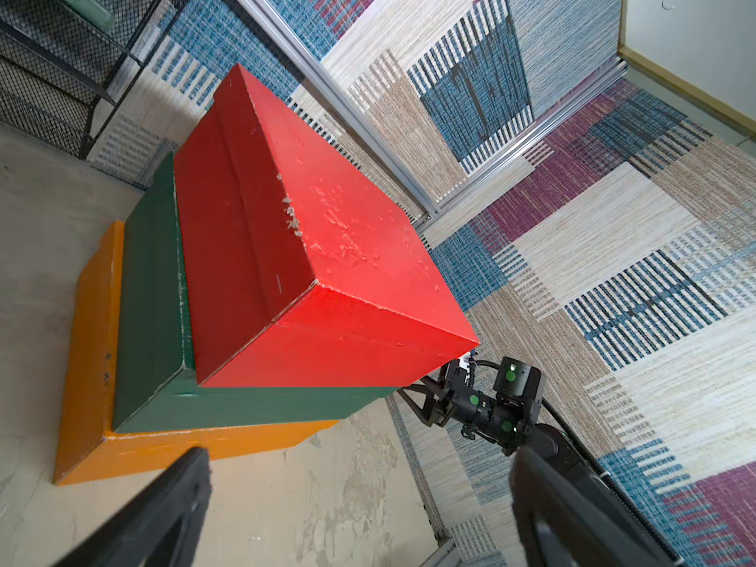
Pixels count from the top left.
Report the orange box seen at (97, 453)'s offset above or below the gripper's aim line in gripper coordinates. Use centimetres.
Down by 16.8 cm
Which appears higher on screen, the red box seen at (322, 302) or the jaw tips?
The red box seen at (322, 302)
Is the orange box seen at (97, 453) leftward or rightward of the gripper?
Left
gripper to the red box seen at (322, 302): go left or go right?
Left
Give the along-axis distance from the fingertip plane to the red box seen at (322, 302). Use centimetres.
About 11.0 cm
